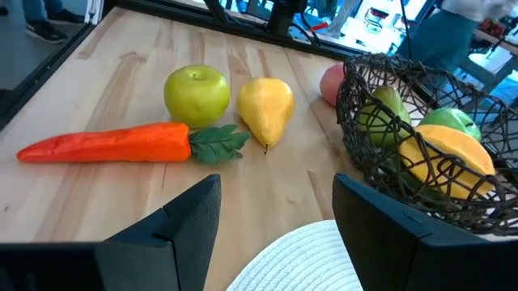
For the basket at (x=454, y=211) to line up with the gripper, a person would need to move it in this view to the left.
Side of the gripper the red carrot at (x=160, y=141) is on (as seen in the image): left
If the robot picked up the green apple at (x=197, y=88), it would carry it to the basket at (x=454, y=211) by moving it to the right in the frame.
